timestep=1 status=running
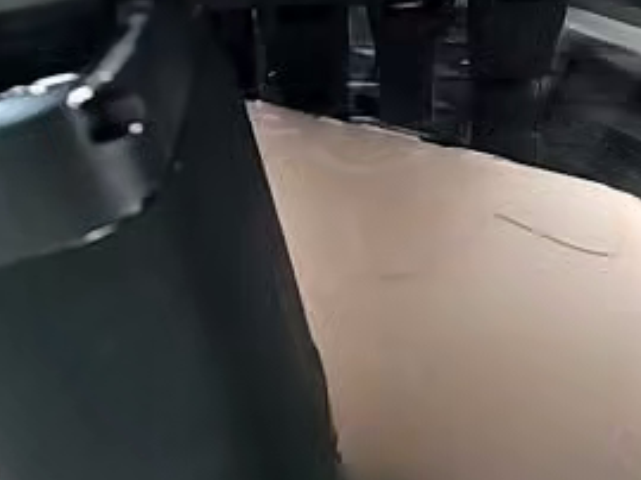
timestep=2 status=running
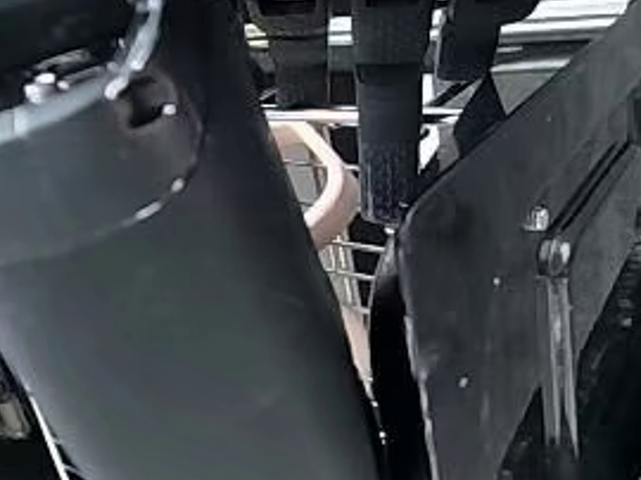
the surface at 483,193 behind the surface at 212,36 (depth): 2.9 cm
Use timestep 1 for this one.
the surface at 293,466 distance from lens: 7.7 cm
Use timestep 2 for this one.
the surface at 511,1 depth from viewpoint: 11.9 cm
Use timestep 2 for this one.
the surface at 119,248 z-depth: 6.0 cm
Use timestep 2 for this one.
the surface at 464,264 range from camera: 8.9 cm
